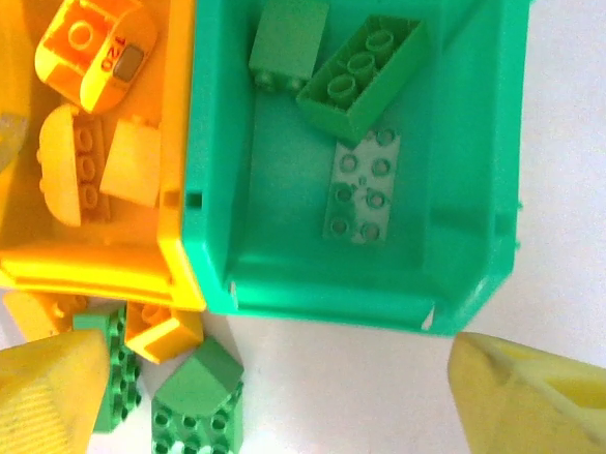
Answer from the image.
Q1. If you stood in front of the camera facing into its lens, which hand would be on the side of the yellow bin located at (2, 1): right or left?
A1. right

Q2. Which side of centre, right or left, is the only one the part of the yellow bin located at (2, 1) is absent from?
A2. right

